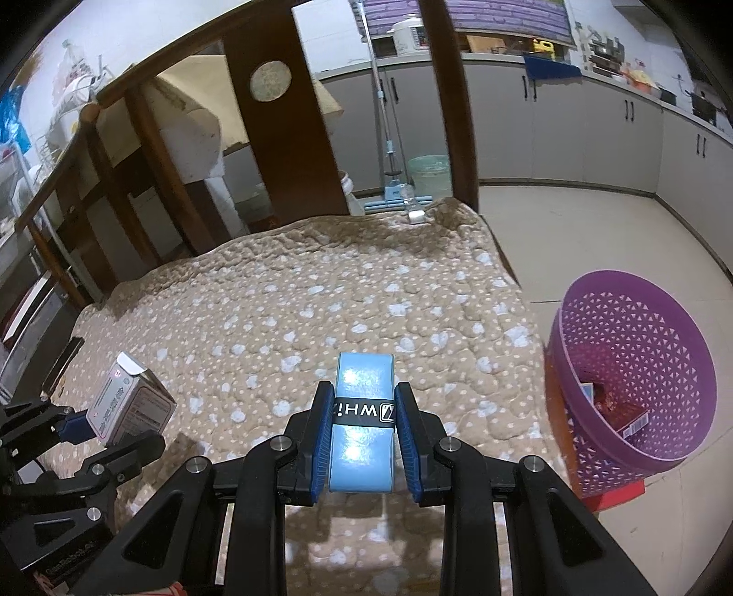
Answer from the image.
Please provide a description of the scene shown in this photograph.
A black robotic gripper holds an item above a spotted, padded surface with a wooden frame, in a room with grey cabinets along the far side.

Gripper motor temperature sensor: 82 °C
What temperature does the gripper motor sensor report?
82 °C

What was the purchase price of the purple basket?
The photograph cannot show this.

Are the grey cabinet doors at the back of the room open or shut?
They are shut.

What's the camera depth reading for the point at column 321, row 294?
About 268 millimetres

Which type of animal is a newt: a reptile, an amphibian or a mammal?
An amphibian.

